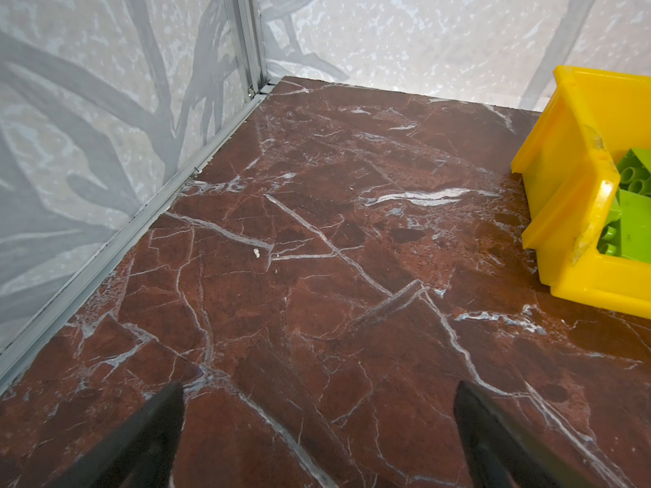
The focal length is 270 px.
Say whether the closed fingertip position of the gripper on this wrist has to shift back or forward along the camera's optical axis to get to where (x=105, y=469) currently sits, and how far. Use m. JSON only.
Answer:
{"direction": "back", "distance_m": 0.034}

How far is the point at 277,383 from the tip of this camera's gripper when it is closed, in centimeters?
7.5

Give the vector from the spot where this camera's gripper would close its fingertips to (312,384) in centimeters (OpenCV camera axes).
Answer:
(-0.5, 2.6, 6.6)

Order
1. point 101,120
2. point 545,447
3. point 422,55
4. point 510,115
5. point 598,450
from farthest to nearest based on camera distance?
point 422,55
point 510,115
point 101,120
point 598,450
point 545,447

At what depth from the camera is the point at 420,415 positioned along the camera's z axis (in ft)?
0.50

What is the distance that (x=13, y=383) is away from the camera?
15.8cm

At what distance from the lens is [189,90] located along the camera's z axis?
0.34 metres

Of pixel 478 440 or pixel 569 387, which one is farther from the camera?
pixel 569 387

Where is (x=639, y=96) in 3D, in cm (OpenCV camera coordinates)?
(24.9, -11.0, 22.4)

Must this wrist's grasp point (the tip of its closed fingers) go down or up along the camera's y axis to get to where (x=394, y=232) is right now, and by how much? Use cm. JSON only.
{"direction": "up", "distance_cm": 5.9}

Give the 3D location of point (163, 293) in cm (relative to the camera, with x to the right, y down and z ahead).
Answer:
(-11.7, 3.3, 19.4)

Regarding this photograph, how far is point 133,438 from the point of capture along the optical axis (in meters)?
0.07

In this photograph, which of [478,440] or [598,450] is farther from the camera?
[598,450]

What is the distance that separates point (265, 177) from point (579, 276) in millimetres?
245

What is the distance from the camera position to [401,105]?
353mm

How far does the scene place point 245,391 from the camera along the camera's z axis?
15.7 centimetres

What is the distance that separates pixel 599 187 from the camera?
15.1cm

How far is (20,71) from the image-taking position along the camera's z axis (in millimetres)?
192

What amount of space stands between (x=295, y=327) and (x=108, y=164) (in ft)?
0.81

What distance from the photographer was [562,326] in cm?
18.2

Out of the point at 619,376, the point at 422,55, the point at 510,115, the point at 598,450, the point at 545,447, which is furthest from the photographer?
the point at 422,55

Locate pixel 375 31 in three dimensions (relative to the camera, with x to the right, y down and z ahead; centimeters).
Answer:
(6.6, -26.3, 36.4)

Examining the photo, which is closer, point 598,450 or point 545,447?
point 545,447

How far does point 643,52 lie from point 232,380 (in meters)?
0.50

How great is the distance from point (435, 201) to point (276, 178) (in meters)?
0.15

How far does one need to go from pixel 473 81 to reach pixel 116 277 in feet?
1.48

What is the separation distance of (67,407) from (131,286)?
7.4 centimetres
